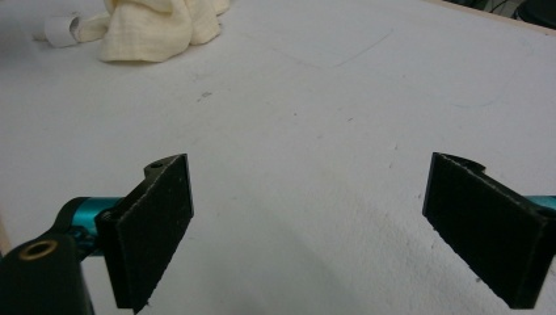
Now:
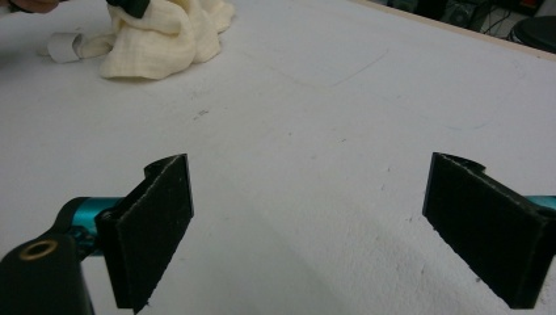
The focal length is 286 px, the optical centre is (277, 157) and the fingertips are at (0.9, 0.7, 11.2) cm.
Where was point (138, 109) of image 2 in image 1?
[139, 92]
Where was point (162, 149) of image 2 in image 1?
[166, 131]
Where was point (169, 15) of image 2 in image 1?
out of view
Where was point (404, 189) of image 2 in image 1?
[412, 167]
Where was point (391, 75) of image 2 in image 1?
[396, 54]
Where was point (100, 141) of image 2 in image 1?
[102, 124]
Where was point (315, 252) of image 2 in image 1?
[319, 243]
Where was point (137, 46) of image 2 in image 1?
[132, 27]
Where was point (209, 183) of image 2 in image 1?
[215, 164]
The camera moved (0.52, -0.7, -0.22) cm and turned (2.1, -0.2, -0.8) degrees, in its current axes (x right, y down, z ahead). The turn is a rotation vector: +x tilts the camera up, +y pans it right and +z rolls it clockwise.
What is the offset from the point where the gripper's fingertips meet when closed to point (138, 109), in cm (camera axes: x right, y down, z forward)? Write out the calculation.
Same point in image 1: (139, 92)
Lens distortion: small
With the camera's turn undone = (139, 92) rotated by (-2.1, 0.2, 0.8) degrees = (142, 101)
Parallax in y = 101 - 109 = -8 px, too small to triangulate
Depth: about 26.4 cm
Right of the camera = (x - centre x) * depth / focal length = (138 - 277) * 26.4 / 286 = -12.8 cm
Down from the camera = (y - centre y) * depth / focal length = (109 - 157) * 26.4 / 286 = -4.4 cm
From the fingertips = (right, down, depth) - fingertips = (-12.8, -4.4, 26.4) - (0.9, 0.7, 11.2) = (-13.7, -5.1, 15.2) cm
Between the fingers? no
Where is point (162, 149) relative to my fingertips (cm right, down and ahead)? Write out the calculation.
Same point in image 1: (166, 131)
Lens distortion: small
With the camera's turn undone = (166, 131) rotated by (-2.1, 0.2, 0.8) degrees = (168, 140)
Parallax in y = 140 - 149 = -9 px, too small to triangulate
Depth: about 22.7 cm
Right of the camera = (x - centre x) * depth / focal length = (162 - 277) * 22.7 / 286 = -9.1 cm
Down from the camera = (y - centre y) * depth / focal length = (149 - 157) * 22.7 / 286 = -0.6 cm
From the fingertips = (right, down, depth) - fingertips = (-9.1, -0.6, 22.7) - (0.9, 0.7, 11.2) = (-10.0, -1.3, 11.5) cm
Between the fingers? no
